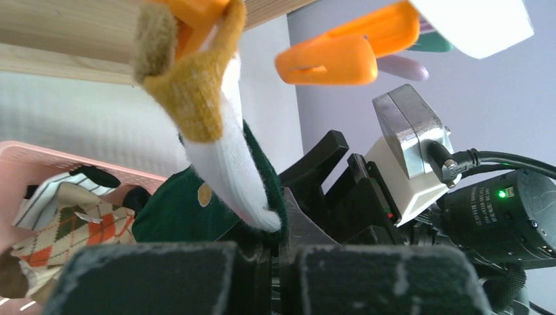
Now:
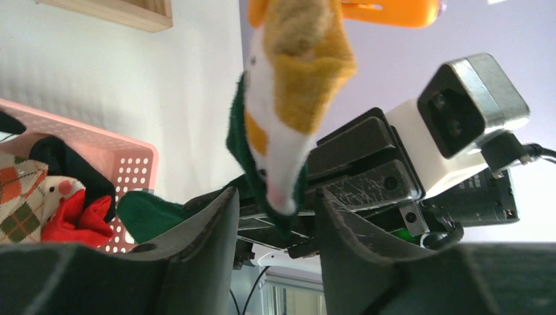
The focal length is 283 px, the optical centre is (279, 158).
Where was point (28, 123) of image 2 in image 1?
[122, 178]
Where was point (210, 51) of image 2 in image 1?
[266, 101]
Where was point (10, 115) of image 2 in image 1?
[111, 173]
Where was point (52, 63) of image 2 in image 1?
[140, 129]
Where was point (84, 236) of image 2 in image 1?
hidden
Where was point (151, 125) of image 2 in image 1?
hidden
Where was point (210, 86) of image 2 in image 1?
[268, 131]
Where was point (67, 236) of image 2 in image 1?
hidden
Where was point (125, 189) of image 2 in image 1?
hidden
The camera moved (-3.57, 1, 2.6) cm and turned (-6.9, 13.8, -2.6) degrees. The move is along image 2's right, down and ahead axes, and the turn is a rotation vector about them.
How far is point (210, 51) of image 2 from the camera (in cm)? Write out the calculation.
Same point in image 1: (266, 101)
Lens distortion: small
Corrected for the turn = (266, 101) rotated by (6.9, -13.8, 2.6) degrees = (198, 59)
Parallax in x = 198 - 210 = -12 px
Pixels from centre = 198 - 279 = -81 px
Depth = (focal length * move right - pixels from centre * move ahead) / parallax = (283 * (-3.57) - (-81) * 2.6) / (-12) = (-1010.31 - (-210.6)) / (-12) = -799.71 / (-12) = 66.6 cm
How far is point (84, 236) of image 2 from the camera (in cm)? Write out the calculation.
Same point in image 1: hidden, so can't triangulate
Depth: about 33.7 cm
